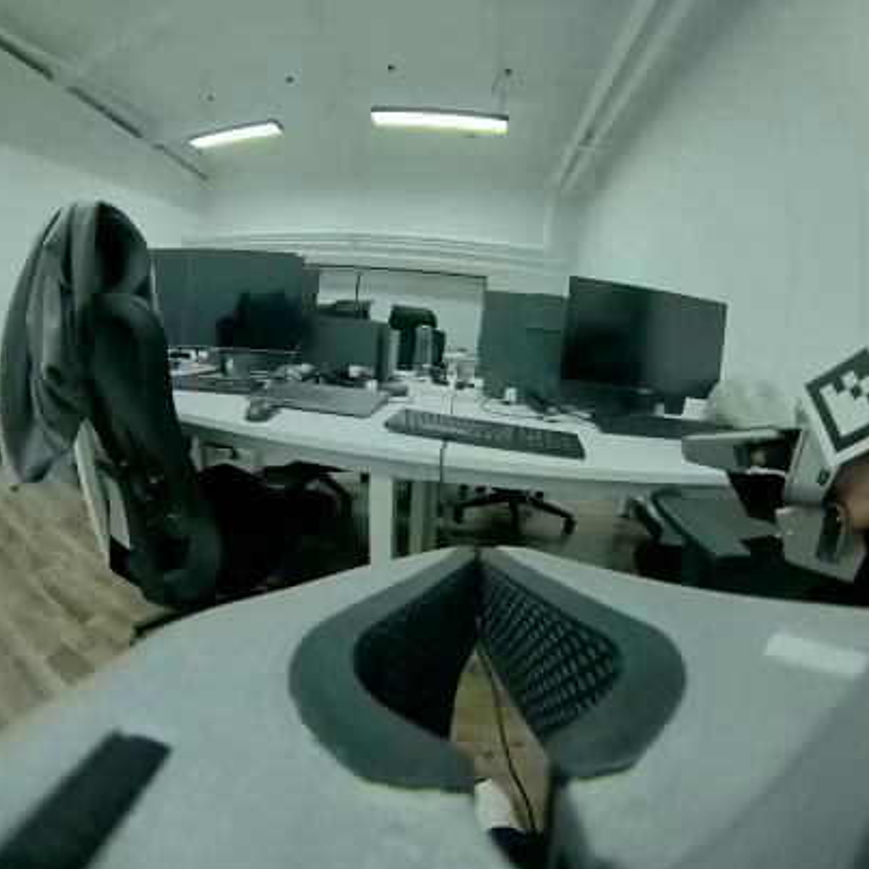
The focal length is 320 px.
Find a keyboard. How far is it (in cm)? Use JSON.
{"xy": [486, 432], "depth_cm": 70.8}
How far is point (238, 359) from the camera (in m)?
1.15
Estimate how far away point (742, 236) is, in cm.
118.3
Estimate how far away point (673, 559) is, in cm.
67.0
